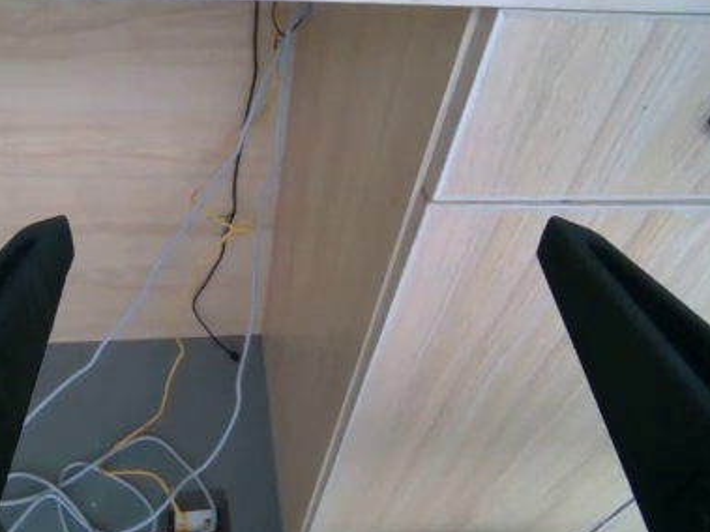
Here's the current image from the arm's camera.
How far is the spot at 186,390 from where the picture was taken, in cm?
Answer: about 112.9 cm
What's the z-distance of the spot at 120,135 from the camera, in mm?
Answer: about 849 mm
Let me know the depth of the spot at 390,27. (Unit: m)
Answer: about 0.460 m
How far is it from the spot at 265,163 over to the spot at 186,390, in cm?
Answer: about 47.3 cm
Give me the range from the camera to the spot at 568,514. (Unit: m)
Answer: about 0.902 m
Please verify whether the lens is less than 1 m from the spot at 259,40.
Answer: yes
